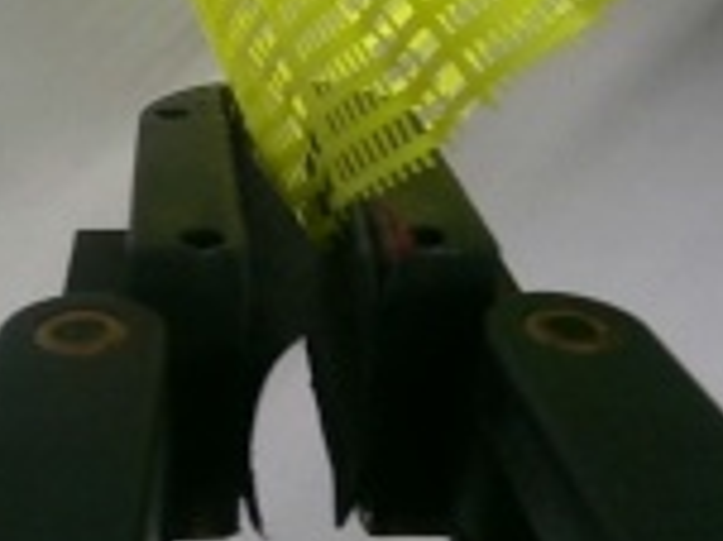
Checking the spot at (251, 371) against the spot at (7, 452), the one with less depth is the spot at (7, 452).
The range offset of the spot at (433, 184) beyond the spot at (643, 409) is 2.7 cm.
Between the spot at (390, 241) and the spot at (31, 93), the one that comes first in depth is the spot at (390, 241).
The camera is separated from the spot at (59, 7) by 15.2 cm.
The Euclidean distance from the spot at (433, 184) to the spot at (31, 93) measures 8.1 cm.
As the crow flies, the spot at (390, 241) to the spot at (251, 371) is 1.6 cm.
